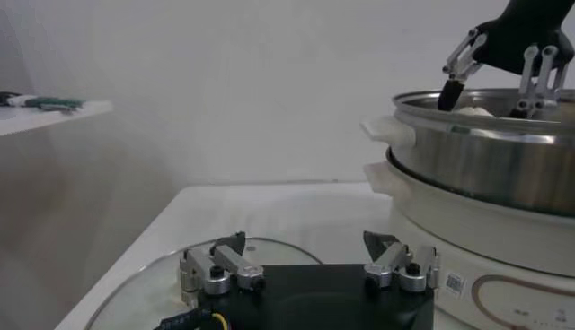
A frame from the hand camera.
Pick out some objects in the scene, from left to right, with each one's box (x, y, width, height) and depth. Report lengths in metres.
- white wall shelf: [0, 101, 113, 35]; 0.364 m
- white electric steamer pot: [363, 89, 212, 240]; 0.245 m

